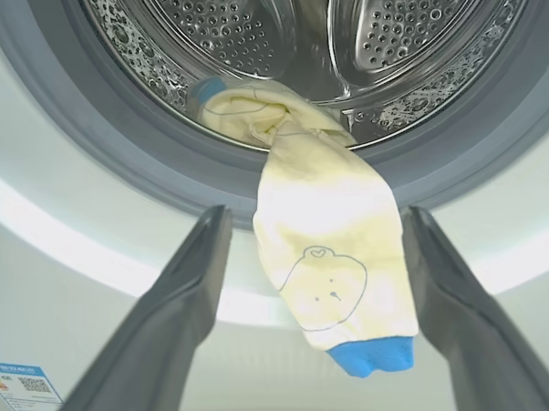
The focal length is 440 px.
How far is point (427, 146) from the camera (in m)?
0.294
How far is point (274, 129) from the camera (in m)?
0.365
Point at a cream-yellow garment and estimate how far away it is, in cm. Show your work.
Location: (326, 216)
Edges: (254, 231), (380, 177)
Size in pixels = √((380 - 254)² + (231 - 177)²) = 137 px
True size ≈ 8.8 cm
Depth = focal length × true size / size in pixels = 440 × 8.8 / 137 = 28.3 cm
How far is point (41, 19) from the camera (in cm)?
22.7
